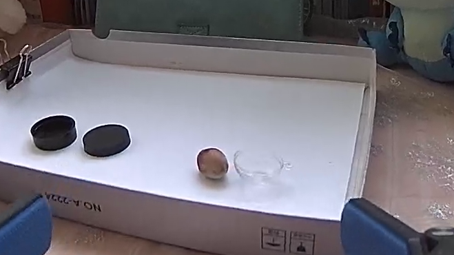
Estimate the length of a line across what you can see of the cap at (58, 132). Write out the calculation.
True size ≈ 3.4 cm
Edges: (32, 139), (76, 128)
Apparent size = sqrt((76 - 32)^2 + (139 - 128)^2) = 45 px
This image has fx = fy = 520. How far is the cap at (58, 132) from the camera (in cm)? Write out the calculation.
Distance from the camera = focal length * true size / apparent size = 520 * 3.4 / 45 = 39.3 cm
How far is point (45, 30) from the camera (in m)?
0.588
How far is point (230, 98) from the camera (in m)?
0.416
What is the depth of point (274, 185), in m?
0.306
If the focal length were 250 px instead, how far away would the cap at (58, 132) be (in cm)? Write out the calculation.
Distance from the camera = focal length * true size / apparent size = 250 * 3.4 / 45 = 18.9 cm
